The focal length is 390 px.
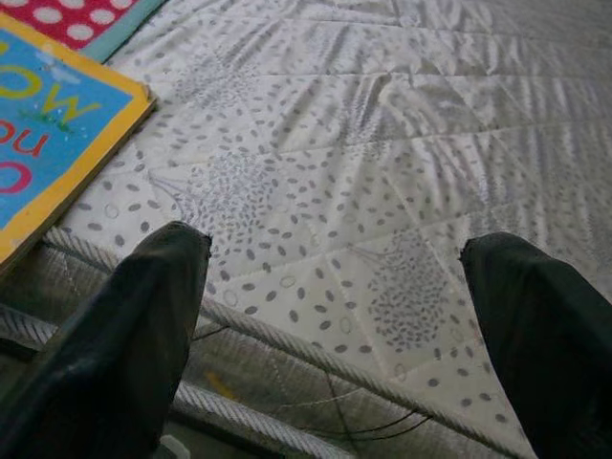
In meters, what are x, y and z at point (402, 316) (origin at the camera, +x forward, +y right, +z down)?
(0.278, 0.068, 0.063)

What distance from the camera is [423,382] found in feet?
0.847

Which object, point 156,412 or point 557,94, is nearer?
point 156,412

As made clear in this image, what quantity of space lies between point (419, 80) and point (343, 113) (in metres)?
0.140

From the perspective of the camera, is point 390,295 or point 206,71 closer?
point 390,295

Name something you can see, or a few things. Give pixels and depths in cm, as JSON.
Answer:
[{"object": "book", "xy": [48, 133], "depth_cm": 25.1}]

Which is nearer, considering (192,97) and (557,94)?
(192,97)

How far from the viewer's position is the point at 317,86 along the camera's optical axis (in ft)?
1.271

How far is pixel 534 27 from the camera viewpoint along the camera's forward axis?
699 mm

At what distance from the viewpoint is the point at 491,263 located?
0.282 feet

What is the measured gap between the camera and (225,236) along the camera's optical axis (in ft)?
0.866

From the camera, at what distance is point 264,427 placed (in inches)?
10.36

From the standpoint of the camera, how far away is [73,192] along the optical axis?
0.778ft

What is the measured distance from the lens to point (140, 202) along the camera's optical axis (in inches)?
10.12

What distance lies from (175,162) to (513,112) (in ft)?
1.416

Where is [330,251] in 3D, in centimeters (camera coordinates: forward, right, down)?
(28.7, 1.8, 1.8)

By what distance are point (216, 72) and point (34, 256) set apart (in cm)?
21.3

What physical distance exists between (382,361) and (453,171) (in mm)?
219
